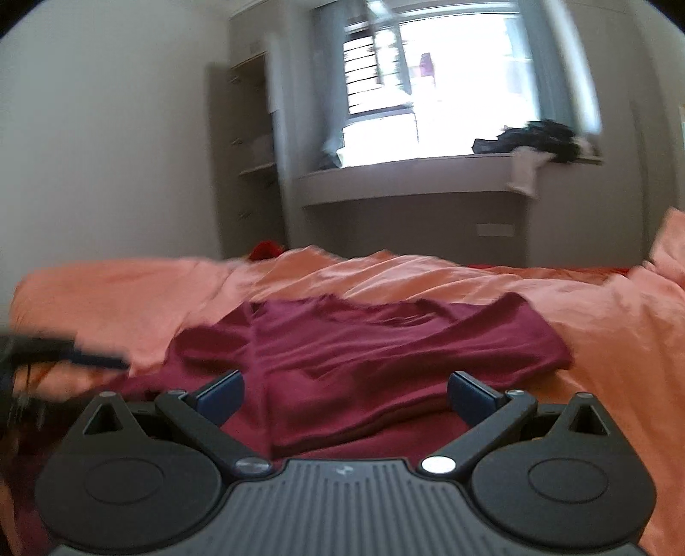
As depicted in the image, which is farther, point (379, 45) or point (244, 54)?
point (244, 54)

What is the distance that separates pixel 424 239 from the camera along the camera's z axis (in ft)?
7.373

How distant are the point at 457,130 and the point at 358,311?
7.828ft

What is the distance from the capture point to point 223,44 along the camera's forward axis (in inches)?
70.71

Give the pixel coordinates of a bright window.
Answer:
(437, 98)

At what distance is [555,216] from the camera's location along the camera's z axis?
1367 mm

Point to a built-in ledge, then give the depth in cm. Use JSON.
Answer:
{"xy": [407, 179], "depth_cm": 168.1}

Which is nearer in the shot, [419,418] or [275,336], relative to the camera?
[419,418]

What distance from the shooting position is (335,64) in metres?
1.979

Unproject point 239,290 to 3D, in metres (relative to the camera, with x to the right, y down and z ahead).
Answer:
(-0.245, -0.026, 0.692)

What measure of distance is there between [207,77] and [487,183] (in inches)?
81.54

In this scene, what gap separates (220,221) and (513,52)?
274.4 centimetres

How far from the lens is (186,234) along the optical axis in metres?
1.871

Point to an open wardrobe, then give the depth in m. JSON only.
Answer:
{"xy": [253, 140], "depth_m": 2.231}

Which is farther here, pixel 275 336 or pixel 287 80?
pixel 287 80

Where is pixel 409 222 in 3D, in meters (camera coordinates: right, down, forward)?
(0.446, -0.577, 2.245)

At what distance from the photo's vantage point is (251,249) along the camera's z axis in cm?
241.5

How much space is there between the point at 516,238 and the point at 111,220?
8.305 ft

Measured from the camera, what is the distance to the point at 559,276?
900 millimetres

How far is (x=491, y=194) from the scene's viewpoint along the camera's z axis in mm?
1939
